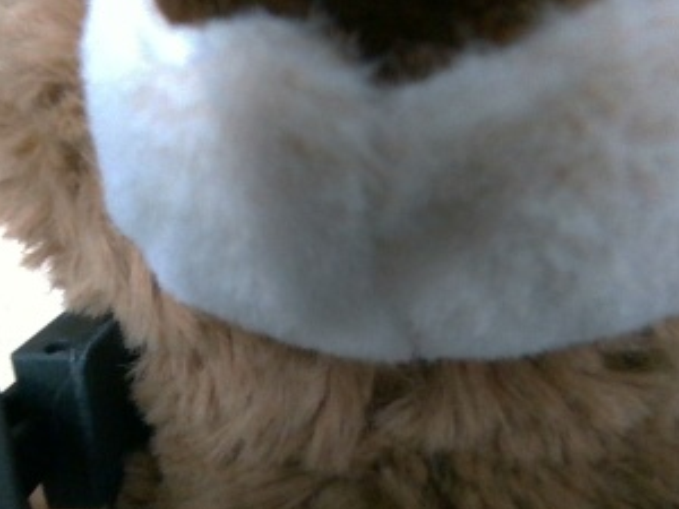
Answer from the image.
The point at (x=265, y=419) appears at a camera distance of sixty-eight millimetres.
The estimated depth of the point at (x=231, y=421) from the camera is sixty-nine millimetres.
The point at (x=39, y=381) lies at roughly sixty-nine millimetres from the camera.
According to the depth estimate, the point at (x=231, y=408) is sixty-nine millimetres from the camera.
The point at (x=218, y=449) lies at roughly seventy millimetres from the camera.
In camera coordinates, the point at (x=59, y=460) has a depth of seventy-one millimetres.
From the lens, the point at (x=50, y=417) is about seventy millimetres away.
